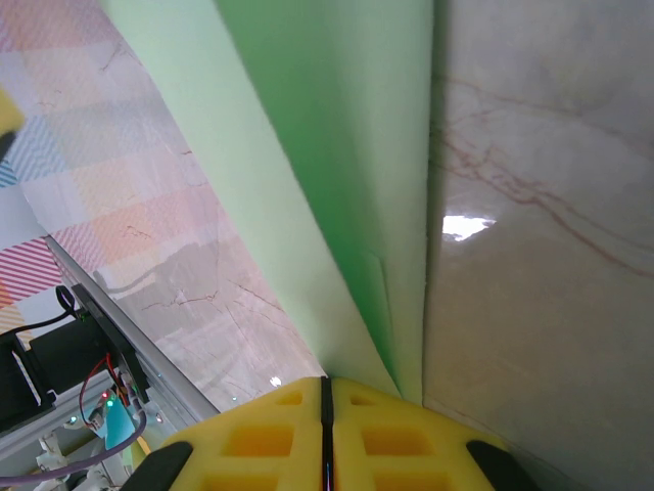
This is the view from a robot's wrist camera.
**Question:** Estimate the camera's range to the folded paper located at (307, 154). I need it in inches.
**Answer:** 2.6 in

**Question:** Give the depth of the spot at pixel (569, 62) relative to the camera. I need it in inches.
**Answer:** 1.4 in

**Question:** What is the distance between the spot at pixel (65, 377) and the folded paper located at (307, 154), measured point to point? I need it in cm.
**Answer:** 42.9 cm

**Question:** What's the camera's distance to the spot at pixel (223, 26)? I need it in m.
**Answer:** 0.070 m

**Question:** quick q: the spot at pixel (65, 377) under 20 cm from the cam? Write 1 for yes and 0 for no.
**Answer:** 0

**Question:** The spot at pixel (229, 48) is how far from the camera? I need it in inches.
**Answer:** 2.8 in

